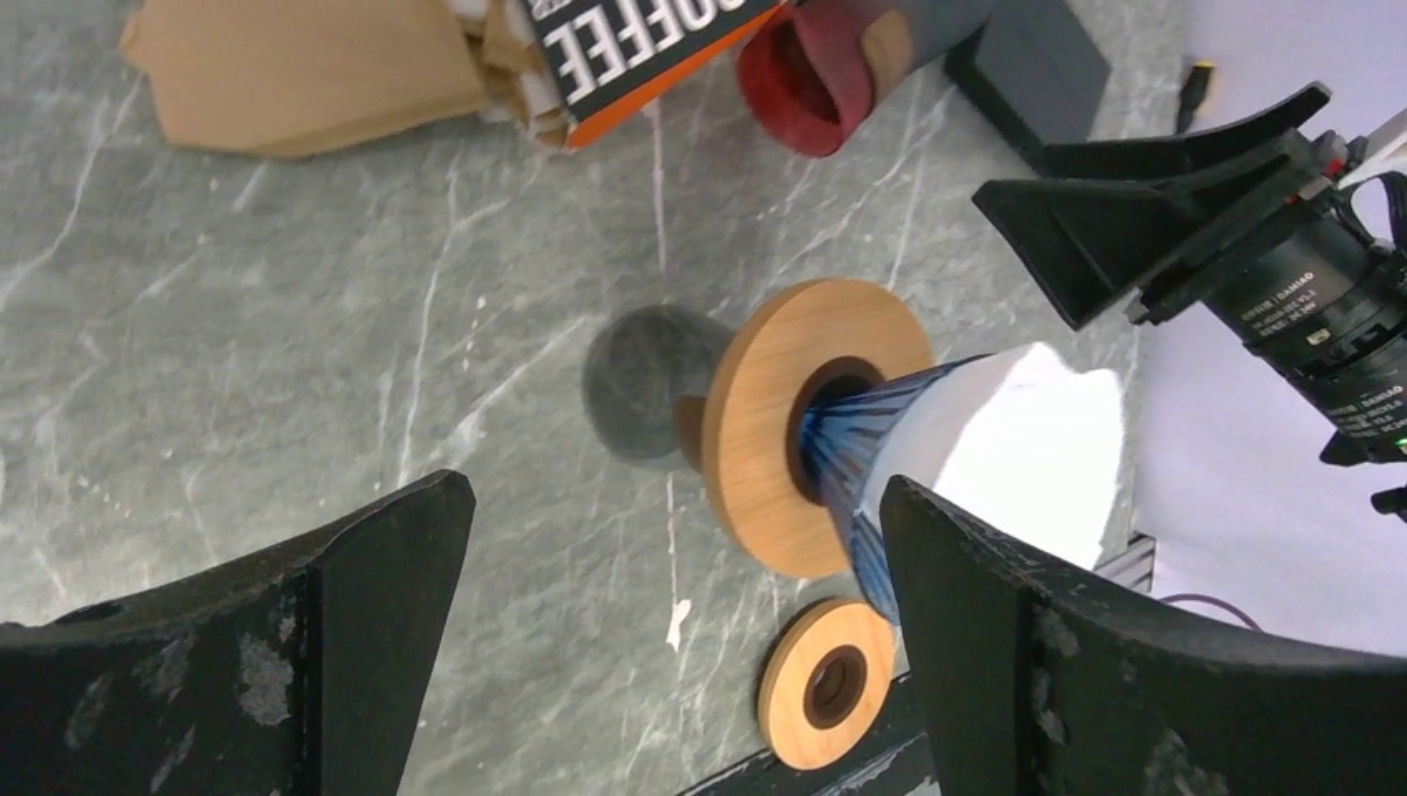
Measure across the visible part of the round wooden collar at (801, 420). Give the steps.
True size ≈ 11.1 cm
Opposite edges: (747, 550), (860, 282)
Size in pixels = √((860 - 747)² + (550 - 282)²) = 291 px
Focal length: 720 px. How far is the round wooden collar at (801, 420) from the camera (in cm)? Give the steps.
Distance from the camera = focal length · true size / size in pixels = 720 · 11.1 / 291 = 27.5 cm
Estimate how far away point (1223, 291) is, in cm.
30.3
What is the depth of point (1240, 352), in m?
0.730
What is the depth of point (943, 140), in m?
0.504
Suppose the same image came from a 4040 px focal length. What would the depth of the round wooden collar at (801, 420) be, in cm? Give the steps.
Distance from the camera = focal length · true size / size in pixels = 4040 · 11.1 / 291 = 154.1 cm
